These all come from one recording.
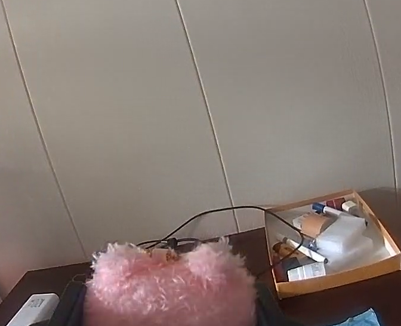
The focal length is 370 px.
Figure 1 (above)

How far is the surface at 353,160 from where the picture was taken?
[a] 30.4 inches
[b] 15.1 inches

[a]

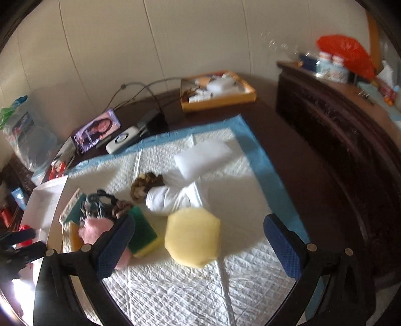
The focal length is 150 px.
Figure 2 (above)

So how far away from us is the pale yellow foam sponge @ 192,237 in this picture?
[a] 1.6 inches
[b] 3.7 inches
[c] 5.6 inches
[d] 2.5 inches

[c]

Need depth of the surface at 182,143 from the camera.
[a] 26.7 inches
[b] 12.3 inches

[b]

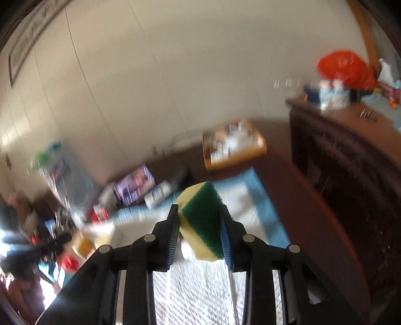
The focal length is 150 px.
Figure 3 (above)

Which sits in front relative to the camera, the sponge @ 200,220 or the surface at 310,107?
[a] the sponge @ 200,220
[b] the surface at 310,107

[a]

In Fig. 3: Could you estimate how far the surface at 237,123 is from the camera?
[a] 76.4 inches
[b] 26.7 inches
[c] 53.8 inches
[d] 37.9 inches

[b]

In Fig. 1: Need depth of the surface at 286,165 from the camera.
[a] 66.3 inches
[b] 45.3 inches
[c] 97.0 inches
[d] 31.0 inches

[d]

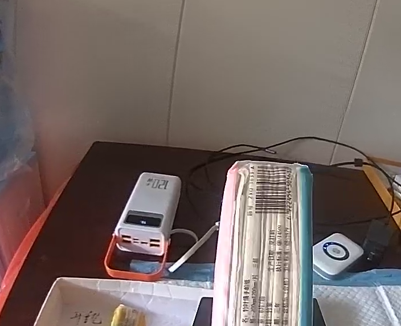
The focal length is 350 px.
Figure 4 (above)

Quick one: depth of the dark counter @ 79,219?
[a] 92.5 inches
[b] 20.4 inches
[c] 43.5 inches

[b]

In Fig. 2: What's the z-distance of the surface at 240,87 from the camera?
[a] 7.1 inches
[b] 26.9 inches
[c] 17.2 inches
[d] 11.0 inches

[c]

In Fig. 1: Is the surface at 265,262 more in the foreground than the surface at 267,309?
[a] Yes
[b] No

[b]

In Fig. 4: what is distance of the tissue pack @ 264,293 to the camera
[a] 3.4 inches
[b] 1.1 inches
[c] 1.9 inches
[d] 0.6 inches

[a]

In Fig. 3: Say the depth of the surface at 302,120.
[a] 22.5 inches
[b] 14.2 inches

[a]

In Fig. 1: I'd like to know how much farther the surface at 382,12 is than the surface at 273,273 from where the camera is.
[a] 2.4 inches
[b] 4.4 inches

[b]

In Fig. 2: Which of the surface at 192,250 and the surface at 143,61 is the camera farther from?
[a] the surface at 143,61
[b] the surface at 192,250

[a]

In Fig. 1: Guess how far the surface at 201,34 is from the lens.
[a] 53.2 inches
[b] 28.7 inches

[b]

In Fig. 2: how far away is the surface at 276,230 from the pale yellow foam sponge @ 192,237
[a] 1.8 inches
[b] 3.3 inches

[b]

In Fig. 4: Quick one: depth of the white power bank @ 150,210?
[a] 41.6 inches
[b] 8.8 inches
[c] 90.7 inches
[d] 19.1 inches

[d]

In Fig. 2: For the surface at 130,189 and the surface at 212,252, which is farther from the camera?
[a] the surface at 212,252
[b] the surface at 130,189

[b]

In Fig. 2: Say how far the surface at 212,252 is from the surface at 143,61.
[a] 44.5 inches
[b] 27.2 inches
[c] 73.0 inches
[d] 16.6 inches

[b]

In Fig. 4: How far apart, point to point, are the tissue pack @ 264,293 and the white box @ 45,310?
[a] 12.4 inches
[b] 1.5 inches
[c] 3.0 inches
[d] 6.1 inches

[a]

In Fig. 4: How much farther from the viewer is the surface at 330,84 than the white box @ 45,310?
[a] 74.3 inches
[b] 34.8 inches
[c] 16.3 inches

[c]

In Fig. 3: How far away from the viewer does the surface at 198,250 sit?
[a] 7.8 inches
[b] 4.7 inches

[b]

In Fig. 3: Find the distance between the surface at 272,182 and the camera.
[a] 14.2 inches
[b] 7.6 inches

[a]

